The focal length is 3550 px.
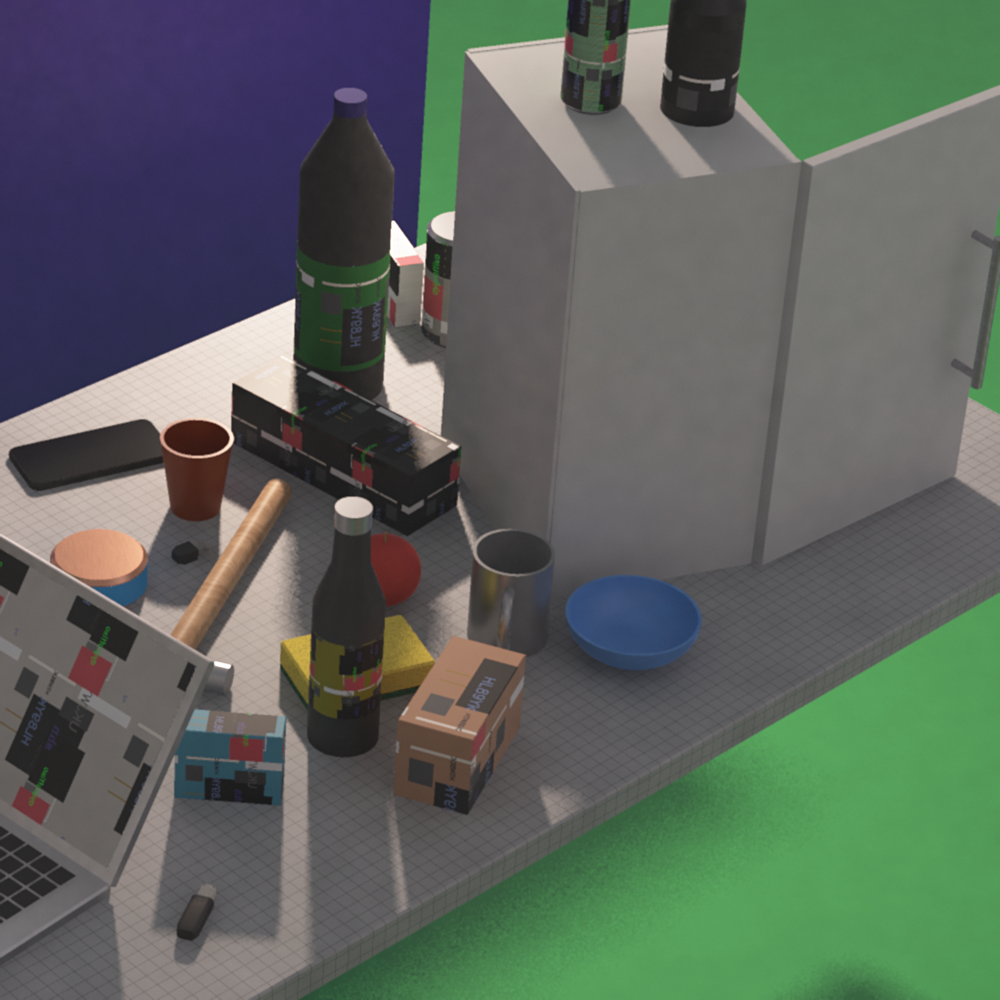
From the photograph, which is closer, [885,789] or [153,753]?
[153,753]

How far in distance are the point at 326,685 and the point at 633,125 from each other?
54.7 cm

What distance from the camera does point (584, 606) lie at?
10.207 feet

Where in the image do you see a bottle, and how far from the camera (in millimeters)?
(344, 251), 3294 millimeters

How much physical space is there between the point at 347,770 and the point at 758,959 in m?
1.22

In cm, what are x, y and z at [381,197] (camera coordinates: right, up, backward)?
(-10.9, 27.9, -327.9)

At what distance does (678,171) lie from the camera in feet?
9.71

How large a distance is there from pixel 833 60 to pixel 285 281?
2208 millimetres

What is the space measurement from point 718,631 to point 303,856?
19.04 inches

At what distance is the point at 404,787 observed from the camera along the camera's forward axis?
9.522 feet

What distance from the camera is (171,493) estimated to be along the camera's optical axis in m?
3.21

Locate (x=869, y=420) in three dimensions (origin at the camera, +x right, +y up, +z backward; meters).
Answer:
(0.334, 0.072, -3.216)

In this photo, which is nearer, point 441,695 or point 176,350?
point 441,695

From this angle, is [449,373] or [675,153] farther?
[449,373]

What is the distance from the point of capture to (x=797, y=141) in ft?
18.61

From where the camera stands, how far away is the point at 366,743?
294.9cm

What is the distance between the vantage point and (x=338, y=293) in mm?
3320

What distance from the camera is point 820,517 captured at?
3.24 m

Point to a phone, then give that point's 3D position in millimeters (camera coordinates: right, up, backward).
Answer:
[88, 454], at (-380, 42, -3282)
